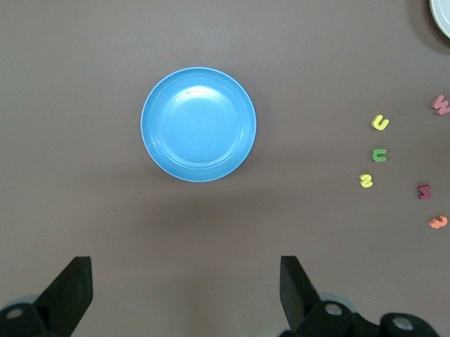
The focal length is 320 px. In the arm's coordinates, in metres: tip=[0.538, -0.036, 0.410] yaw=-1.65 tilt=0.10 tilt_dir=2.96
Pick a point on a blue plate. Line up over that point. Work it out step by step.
Blue plate: at (198, 121)
Spot straight below the gripper: (204, 133)
Gap right in the image ≈ -0.009 m
Gap up in the image ≈ 0.021 m
Image right, in the arm's axes = (cos(yaw), sin(yaw)) = (cos(-1.65), sin(-1.65)) = (-0.079, -0.997)
Image up, in the arm's axes = (-sin(yaw), cos(yaw)) = (0.997, -0.079)
Move = gap right × image right + gap up × image up = -0.009 × (-0.079, -0.997) + 0.021 × (0.997, -0.079) = (0.022, 0.007) m
Target = tip + move = (0.538, -0.036) + (0.022, 0.007) = (0.560, -0.029) m
Distance to move = √(0.022² + 0.007²) = 0.023 m
Lined up to begin with (within 0.02 m)? 0.023 ≥ 0.02, so no
